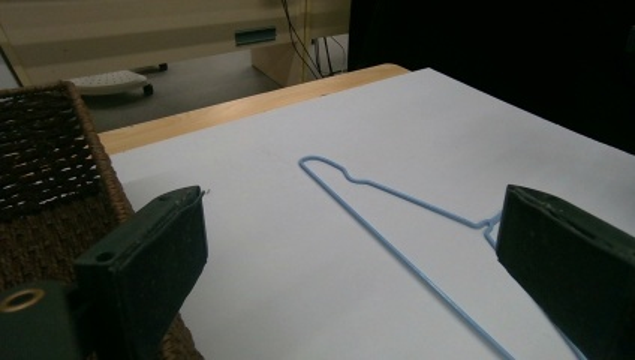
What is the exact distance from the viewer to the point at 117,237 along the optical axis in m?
0.065

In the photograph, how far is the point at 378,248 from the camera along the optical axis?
0.314 meters

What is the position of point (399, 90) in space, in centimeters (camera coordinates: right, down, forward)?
(14.8, -16.3, 59.2)

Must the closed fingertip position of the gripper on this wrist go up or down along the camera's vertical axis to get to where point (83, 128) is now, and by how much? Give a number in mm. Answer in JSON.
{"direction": "up", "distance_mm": 45}

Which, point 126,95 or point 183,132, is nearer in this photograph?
point 183,132

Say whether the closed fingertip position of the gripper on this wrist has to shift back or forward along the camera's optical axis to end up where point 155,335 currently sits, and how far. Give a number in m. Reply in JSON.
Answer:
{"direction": "back", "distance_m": 0.047}

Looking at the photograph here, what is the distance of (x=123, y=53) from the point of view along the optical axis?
1.216 metres

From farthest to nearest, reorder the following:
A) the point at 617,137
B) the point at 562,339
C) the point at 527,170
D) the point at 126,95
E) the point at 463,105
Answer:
the point at 126,95 → the point at 617,137 → the point at 463,105 → the point at 527,170 → the point at 562,339

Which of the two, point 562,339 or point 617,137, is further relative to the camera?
point 617,137

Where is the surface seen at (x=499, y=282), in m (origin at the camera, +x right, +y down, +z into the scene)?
(0.164, 0.093, 0.292)

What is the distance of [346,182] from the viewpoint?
38.6 centimetres

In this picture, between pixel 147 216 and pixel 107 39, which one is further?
pixel 107 39

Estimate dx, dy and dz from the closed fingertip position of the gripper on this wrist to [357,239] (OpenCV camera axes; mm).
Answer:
(29, 51, 207)

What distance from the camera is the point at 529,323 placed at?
26.4 centimetres

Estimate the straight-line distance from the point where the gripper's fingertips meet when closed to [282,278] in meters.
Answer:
0.189

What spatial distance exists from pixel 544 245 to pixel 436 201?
12.01 inches

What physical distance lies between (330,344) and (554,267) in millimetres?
200

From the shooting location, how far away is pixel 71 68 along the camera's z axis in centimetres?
114.9

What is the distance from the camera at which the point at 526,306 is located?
0.276 m

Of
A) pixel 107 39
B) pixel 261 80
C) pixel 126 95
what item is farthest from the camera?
pixel 261 80

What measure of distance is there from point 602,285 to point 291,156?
36.8 cm

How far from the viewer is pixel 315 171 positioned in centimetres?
39.7

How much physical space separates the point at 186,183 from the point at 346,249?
19.4 cm

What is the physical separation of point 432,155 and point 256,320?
0.313 metres

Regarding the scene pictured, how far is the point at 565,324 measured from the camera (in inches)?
2.85

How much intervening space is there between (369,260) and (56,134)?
30.8 cm

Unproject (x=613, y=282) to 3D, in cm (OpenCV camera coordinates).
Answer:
(5.6, 2.0, 6.2)
